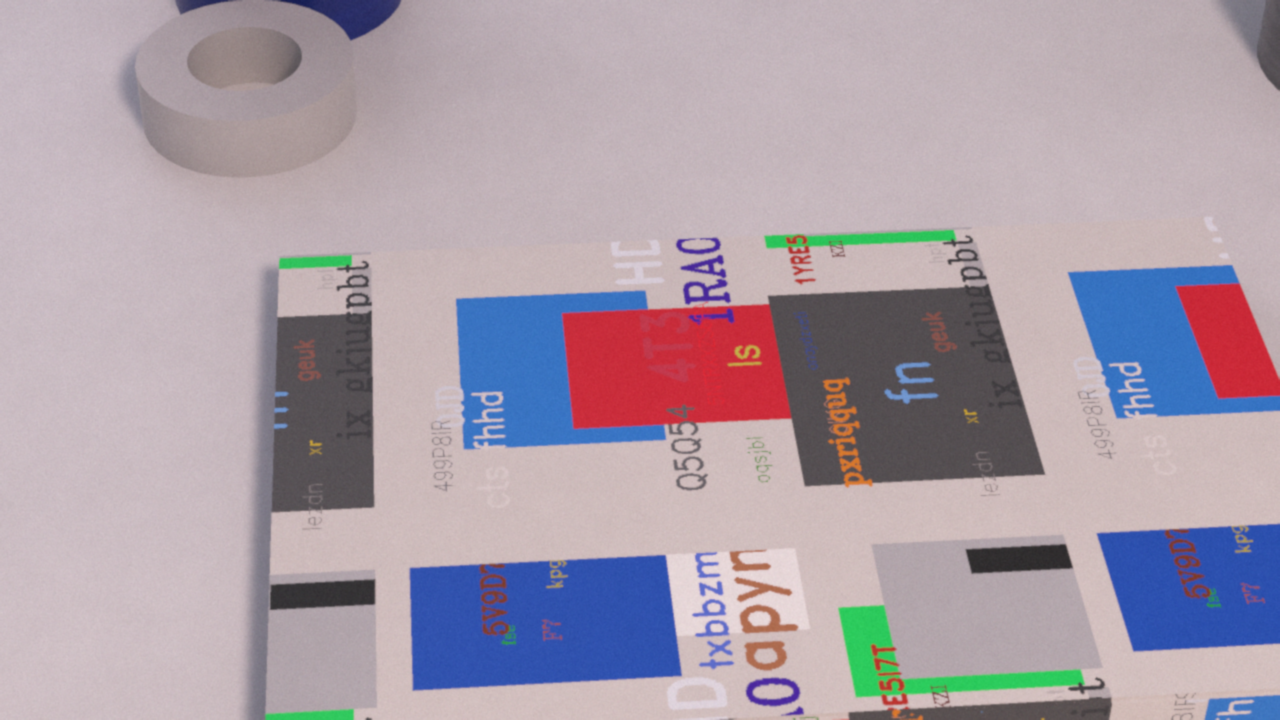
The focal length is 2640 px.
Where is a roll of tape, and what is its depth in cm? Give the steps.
Pixel: (250, 118)
Opposite edges: (140, 101), (354, 75)
Span in the image = √((354 - 140)² + (101 - 75)²) = 216 px
Real span ≈ 5.9 cm
Distance = focal length · real span / span in the image = 2640 · 5.9 / 216 = 72.1 cm
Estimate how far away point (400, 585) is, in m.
0.585
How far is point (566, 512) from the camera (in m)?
0.604
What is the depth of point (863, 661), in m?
0.570
